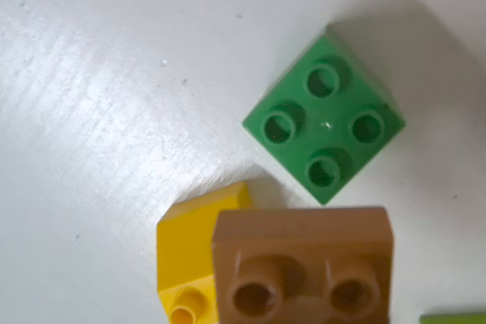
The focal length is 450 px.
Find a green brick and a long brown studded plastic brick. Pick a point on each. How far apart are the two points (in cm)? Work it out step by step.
Green brick: pixel (328, 117), depth: about 11.7 cm
Long brown studded plastic brick: pixel (301, 263), depth: about 8.4 cm
Difference across the image: about 2.6 cm
Depth difference = 11.7 - 8.4 = 3.3 cm
Distance = sqrt(difference across the image^2 + depth difference^2) = sqrt(2.6^2 + 3.3^2) = 4.2 cm
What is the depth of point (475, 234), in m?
0.170
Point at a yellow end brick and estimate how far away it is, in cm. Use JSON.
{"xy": [185, 229], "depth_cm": 15.6}
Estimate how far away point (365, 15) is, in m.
0.154
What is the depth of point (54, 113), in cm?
16.8
